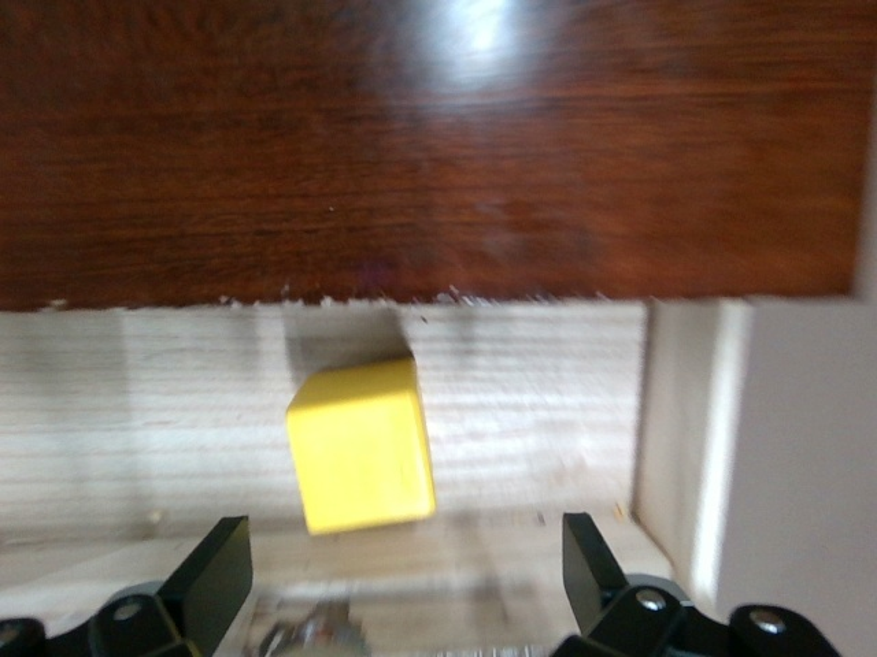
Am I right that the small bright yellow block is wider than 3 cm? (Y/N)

Y.

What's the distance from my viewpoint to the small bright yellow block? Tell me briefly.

The distance between the lens and the small bright yellow block is 19 cm.

